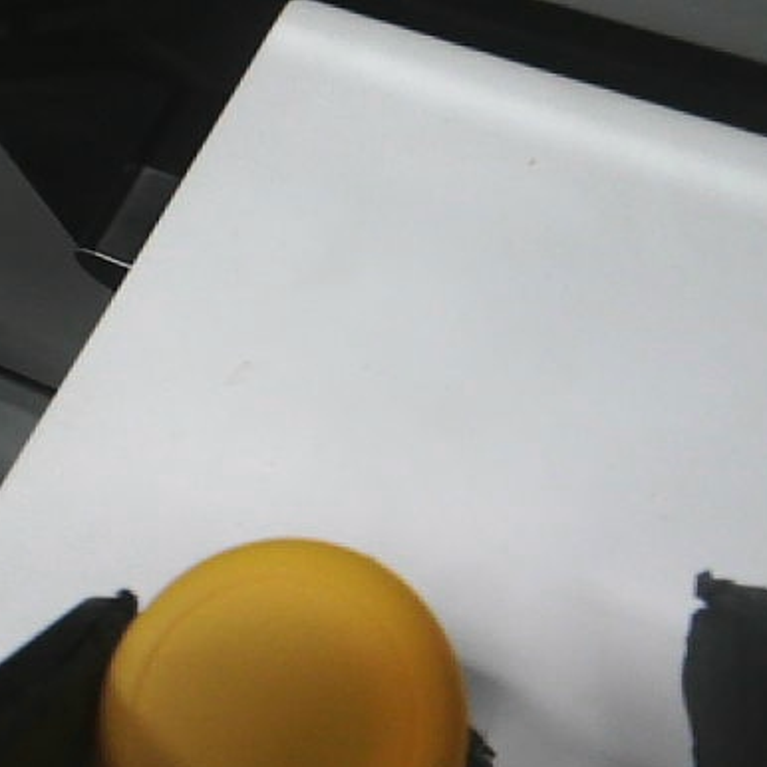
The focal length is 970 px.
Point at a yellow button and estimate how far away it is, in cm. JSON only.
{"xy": [283, 718], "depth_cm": 9.8}
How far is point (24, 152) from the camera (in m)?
0.409
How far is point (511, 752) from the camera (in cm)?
16.7
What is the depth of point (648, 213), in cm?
20.1
